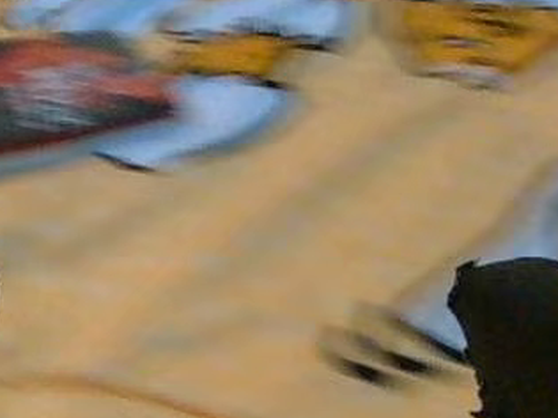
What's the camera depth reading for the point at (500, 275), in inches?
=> 3.9 in
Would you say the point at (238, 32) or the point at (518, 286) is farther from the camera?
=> the point at (238, 32)
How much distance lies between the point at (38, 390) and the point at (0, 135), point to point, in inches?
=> 6.2 in
